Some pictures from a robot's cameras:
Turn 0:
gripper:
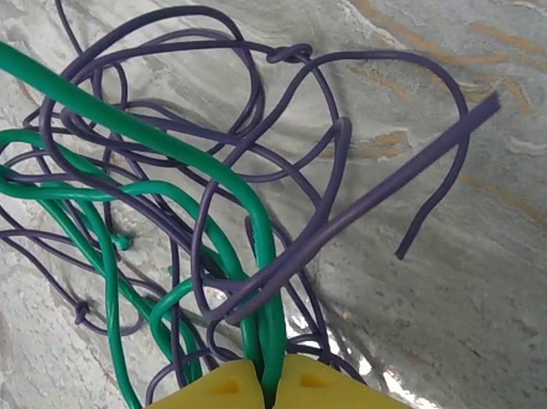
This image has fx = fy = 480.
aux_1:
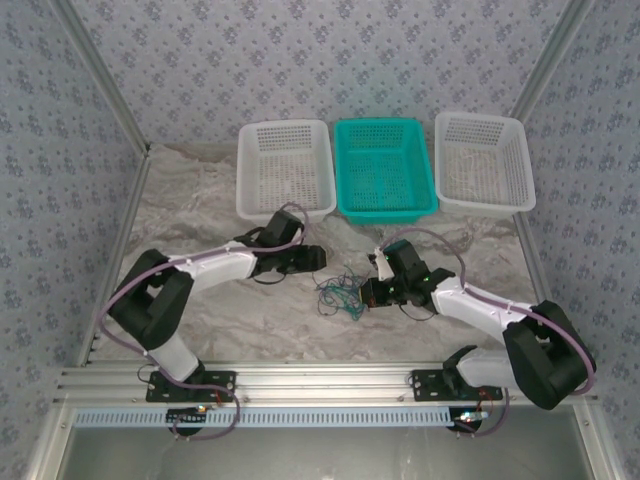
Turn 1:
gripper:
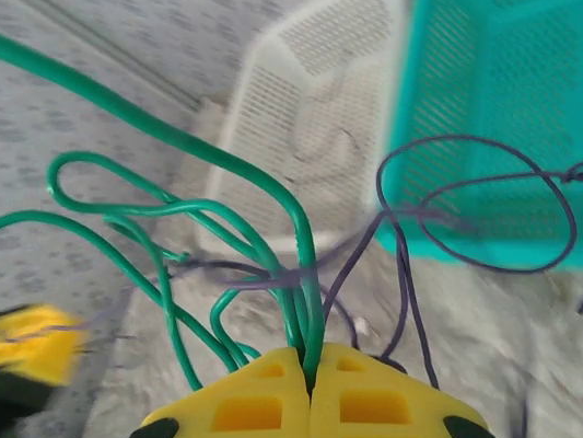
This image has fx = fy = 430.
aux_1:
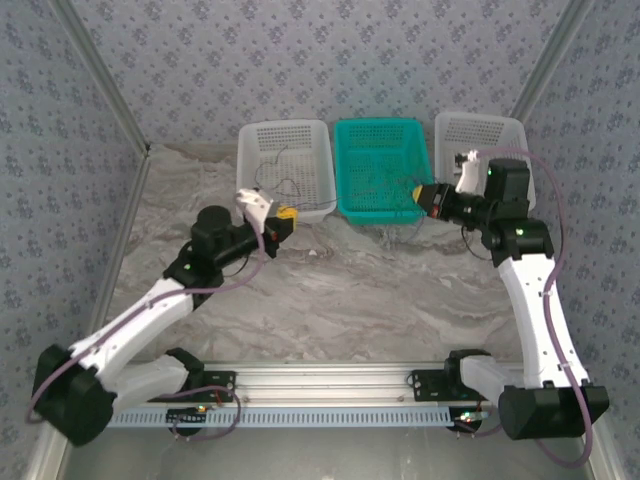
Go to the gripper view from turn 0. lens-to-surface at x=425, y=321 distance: 11.3 cm
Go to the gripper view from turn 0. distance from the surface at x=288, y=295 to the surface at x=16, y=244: 12.2 cm
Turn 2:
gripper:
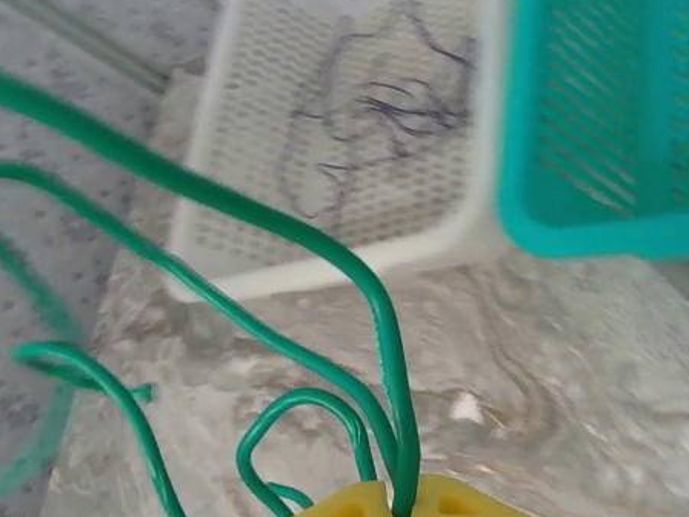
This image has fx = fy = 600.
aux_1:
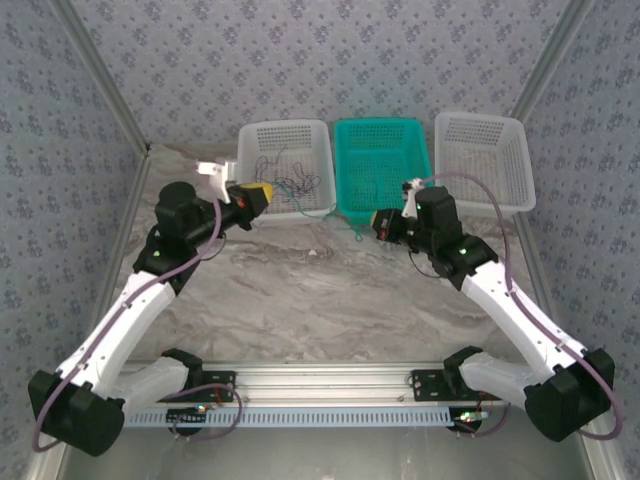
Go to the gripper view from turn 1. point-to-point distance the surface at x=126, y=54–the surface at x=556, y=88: 78.2 cm
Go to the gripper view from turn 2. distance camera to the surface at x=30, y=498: 72.0 cm
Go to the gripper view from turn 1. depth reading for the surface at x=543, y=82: 41.1 cm
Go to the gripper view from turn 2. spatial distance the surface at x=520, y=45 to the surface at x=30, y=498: 73.7 cm
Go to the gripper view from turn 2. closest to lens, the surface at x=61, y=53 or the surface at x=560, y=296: The surface at x=560, y=296
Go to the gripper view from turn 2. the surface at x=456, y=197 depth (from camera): 40.8 cm
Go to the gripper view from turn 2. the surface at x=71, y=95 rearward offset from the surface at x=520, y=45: 52.5 cm
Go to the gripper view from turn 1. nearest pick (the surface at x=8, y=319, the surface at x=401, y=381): The surface at x=401, y=381
